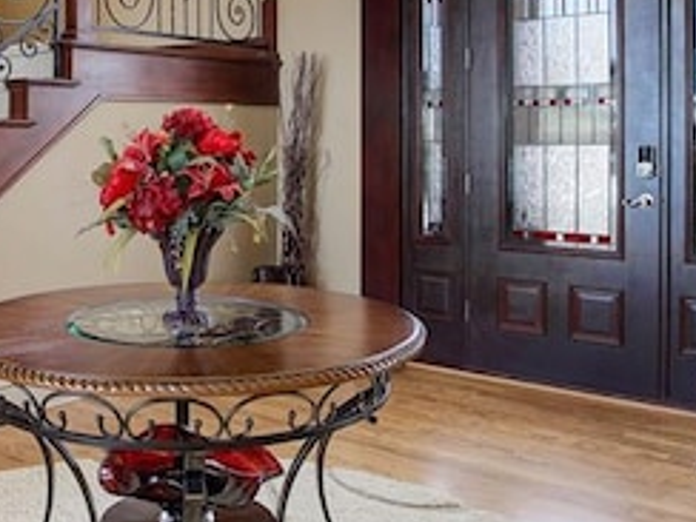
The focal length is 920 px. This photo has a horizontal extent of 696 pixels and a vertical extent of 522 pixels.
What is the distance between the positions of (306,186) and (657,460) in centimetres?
224

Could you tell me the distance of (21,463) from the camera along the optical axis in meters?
3.38

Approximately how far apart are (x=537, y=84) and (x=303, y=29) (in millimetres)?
1384

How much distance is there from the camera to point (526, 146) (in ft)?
15.0

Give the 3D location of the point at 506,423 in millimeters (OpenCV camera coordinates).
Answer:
(637, 659, 4172)

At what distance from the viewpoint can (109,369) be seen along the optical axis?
1788mm

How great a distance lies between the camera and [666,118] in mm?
4215

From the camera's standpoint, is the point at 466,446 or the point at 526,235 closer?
the point at 466,446

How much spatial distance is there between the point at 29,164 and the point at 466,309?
228cm

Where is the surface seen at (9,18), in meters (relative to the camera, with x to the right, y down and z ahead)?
(-2.50, -1.79, 6.41)

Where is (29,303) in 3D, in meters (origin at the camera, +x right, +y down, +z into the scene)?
(-0.83, 0.11, 2.34)

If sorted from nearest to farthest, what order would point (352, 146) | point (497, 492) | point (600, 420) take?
point (497, 492) → point (600, 420) → point (352, 146)

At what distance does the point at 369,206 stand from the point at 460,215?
516 mm

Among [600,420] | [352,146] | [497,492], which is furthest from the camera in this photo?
[352,146]

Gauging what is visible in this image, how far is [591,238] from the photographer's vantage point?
447cm

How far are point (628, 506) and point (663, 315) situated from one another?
1.28 meters

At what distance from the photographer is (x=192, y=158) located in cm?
207

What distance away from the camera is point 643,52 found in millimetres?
4216

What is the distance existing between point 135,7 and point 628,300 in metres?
3.31

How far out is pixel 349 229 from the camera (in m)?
5.15

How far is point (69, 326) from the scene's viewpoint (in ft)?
6.95

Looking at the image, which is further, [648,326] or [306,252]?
[306,252]

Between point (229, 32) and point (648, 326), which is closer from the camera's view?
point (648, 326)
